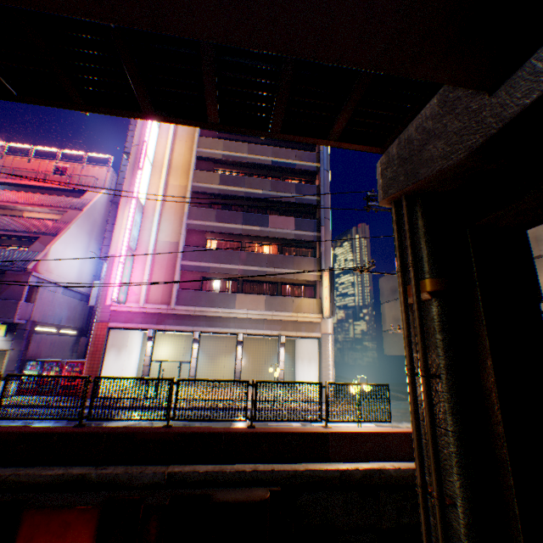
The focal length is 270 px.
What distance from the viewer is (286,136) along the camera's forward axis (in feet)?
26.5

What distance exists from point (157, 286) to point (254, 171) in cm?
1242

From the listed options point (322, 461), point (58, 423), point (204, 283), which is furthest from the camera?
point (204, 283)

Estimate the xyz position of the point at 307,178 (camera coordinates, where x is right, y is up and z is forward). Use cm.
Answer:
(318, 818, 2391)

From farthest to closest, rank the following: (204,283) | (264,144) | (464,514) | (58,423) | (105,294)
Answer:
(264,144) > (204,283) > (105,294) > (58,423) > (464,514)

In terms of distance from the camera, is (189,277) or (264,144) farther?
(264,144)

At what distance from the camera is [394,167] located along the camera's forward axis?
25.7 ft

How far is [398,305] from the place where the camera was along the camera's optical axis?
89.8 ft

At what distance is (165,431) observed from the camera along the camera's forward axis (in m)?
7.23

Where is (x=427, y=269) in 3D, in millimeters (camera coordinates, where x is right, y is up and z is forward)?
(4005, 55, 6984)

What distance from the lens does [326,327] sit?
19.3 m

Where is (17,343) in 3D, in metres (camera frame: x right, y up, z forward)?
(-15.31, -4.32, 16.36)

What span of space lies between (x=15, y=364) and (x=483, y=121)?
77.1 ft

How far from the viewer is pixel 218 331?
18219mm

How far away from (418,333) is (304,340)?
16972 mm

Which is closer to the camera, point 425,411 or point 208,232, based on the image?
point 425,411

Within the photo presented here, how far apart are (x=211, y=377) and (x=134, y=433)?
18.0m

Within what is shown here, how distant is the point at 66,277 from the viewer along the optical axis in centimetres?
2028

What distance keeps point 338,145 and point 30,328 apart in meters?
20.5

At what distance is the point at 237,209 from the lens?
73.7 ft

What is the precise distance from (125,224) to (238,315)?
33.1 feet

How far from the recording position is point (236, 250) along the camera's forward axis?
21.5m

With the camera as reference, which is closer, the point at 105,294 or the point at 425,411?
the point at 425,411
